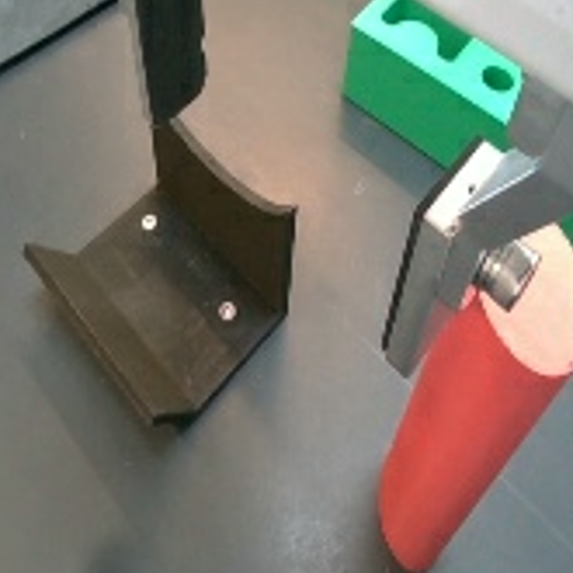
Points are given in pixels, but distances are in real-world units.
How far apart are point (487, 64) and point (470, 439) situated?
265 mm

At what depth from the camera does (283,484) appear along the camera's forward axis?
29.3 centimetres

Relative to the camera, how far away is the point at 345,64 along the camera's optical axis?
0.465m

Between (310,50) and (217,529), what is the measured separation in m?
0.317

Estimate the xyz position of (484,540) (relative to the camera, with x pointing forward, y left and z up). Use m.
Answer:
(0.288, -0.104, -0.100)

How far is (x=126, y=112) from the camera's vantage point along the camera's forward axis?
16.54 inches

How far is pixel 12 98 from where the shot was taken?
42.0 cm

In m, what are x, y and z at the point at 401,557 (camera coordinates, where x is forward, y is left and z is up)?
(0.275, -0.058, -0.103)

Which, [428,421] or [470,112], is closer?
[428,421]

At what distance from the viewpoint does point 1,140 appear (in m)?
0.398

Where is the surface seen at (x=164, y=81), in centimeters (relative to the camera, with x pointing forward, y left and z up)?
(16.4, 3.7, 4.7)

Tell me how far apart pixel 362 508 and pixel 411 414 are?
0.074 m

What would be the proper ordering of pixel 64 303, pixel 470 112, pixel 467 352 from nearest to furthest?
1. pixel 467 352
2. pixel 64 303
3. pixel 470 112

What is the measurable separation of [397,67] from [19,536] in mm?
334

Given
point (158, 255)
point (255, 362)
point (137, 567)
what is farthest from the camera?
point (158, 255)

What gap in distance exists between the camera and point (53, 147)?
15.66 inches

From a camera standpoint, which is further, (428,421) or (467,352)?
(428,421)

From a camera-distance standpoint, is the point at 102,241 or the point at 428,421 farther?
the point at 102,241

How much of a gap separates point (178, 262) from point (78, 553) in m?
0.145

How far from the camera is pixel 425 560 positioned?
0.871 ft

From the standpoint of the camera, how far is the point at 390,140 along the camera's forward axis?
42.4 centimetres

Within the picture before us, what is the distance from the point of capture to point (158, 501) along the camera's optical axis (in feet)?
0.930

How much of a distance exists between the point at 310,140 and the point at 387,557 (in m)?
0.236
